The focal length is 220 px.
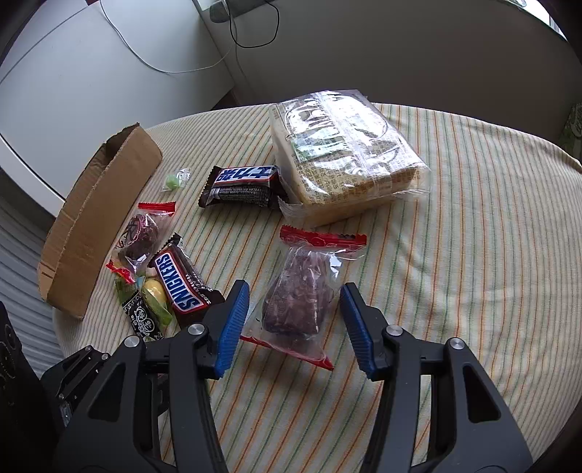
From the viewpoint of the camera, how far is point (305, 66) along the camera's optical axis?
1.653 ft

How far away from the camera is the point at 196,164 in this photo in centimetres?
22.9

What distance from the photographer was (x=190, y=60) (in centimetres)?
45.5

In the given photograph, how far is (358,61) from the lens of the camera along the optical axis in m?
0.438

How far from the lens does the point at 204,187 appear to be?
20.4 cm

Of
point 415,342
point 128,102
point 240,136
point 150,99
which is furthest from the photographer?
point 150,99

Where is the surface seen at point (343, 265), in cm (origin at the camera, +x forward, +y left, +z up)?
(13.2, -3.1, -2.2)

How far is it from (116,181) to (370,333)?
28.3 cm

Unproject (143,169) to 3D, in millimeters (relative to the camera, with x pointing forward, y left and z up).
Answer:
(236, 192, 78)

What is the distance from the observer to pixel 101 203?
18.4 cm

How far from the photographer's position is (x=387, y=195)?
137mm

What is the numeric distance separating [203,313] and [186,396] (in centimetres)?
8.9

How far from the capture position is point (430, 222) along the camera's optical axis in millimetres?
128

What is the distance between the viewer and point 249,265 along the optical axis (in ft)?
0.494

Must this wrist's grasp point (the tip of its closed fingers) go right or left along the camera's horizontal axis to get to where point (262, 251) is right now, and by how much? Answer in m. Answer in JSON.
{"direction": "left", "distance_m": 0.021}

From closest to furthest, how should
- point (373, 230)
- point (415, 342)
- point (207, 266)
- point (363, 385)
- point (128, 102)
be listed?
point (415, 342) → point (363, 385) → point (373, 230) → point (207, 266) → point (128, 102)

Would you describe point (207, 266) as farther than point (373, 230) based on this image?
Yes

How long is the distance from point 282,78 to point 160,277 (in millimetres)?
648

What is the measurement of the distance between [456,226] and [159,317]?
8.37 inches

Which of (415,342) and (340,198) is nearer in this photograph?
(415,342)

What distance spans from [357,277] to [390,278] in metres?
0.020

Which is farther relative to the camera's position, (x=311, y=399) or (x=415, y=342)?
(x=311, y=399)

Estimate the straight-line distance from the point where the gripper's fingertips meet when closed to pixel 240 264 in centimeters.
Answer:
4.5

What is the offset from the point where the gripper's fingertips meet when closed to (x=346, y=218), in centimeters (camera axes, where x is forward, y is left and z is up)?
(1.8, -3.6, 4.4)

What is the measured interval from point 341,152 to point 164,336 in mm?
181

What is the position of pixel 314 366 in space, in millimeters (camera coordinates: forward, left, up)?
(106, -13, -76)

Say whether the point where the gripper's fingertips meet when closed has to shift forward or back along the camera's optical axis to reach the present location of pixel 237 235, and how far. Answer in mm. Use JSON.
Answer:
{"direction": "forward", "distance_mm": 36}
